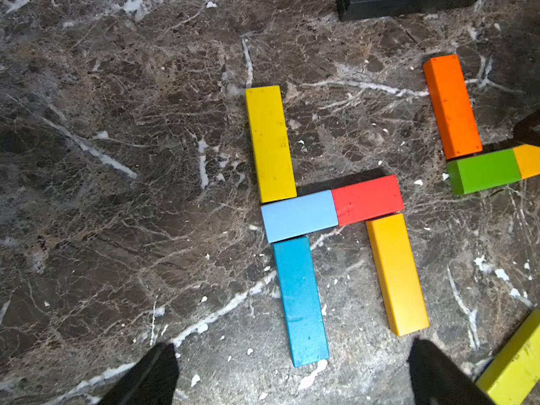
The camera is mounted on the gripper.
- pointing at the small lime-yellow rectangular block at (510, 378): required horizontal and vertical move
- right by 18.8 centimeters, down by 16.3 centimeters
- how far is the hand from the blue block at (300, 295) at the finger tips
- 14.4 centimeters
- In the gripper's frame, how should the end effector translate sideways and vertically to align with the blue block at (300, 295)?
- right by 0.9 centimeters, down by 9.1 centimeters
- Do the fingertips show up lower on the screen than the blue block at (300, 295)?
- yes
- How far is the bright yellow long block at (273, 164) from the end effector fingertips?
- 16.4 centimeters
